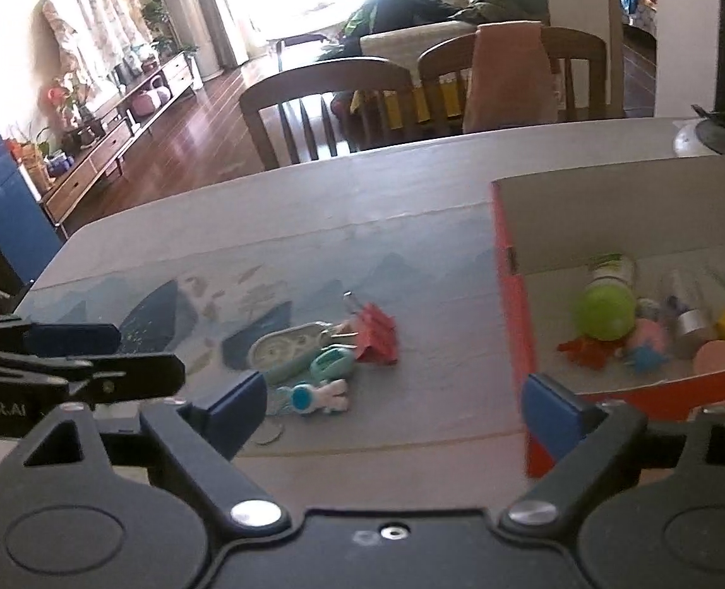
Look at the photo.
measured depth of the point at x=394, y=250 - 492 mm
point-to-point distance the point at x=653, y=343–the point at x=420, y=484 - 195 mm
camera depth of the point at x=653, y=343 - 293 mm
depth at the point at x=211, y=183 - 2756 mm
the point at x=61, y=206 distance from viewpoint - 2364 mm
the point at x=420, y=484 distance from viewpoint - 306 mm
